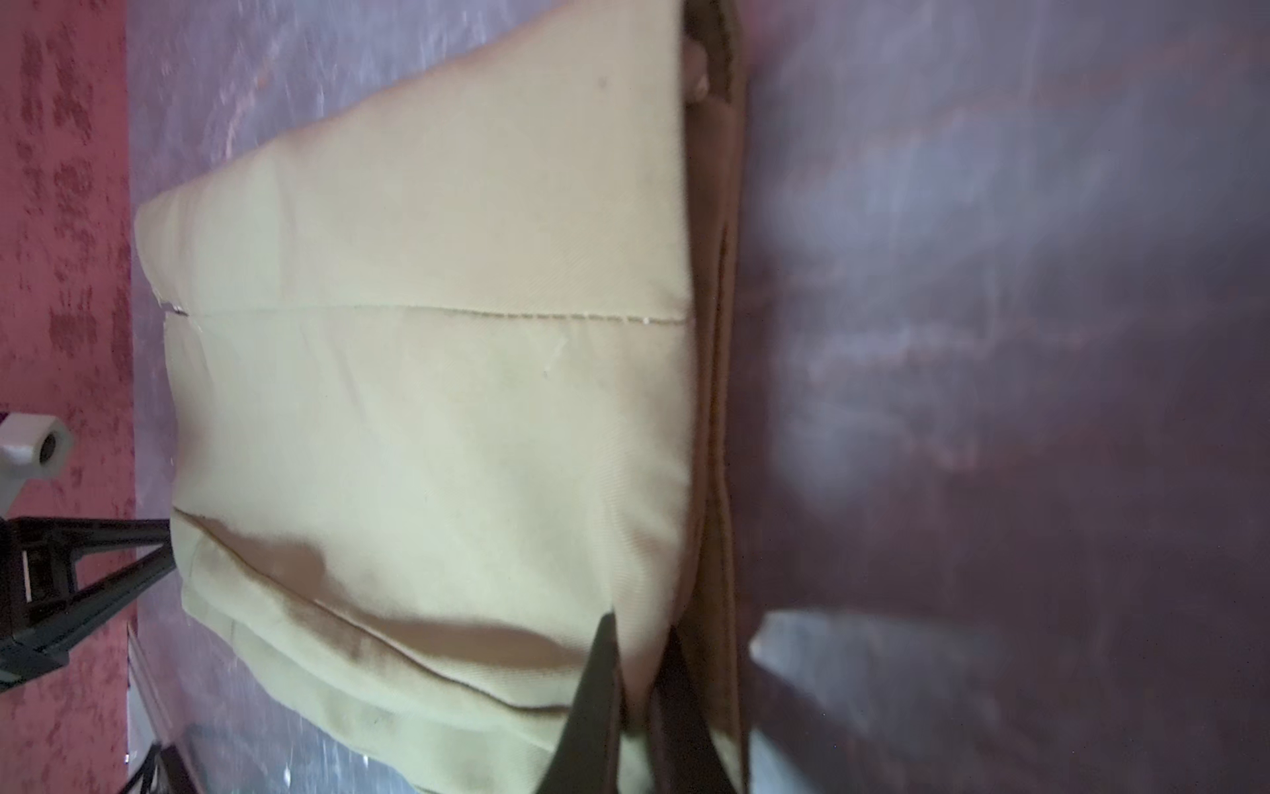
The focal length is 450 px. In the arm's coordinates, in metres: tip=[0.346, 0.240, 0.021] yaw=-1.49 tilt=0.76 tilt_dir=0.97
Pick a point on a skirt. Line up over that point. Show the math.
Skirt: pixel (425, 413)
Where the gripper would land: (651, 626)
Error right in the picture ≈ -0.051 m
Error up in the picture ≈ 0.044 m
Picture right, in the arm's axes = (cos(yaw), sin(yaw)) = (cos(-1.49), sin(-1.49)) = (0.081, -0.997)
Picture up, in the arm's axes = (-sin(yaw), cos(yaw)) = (0.997, 0.081)
Move = error right · picture right + error up · picture up = -0.051 · (0.081, -0.997) + 0.044 · (0.997, 0.081) = (0.040, 0.054) m
Goal = tip + move = (0.346, 0.240) + (0.040, 0.054) = (0.386, 0.294) m
Length of the move = √(0.040² + 0.054²) = 0.067 m
Already lined up (within 0.02 m)? 0.067 ≥ 0.02, so no
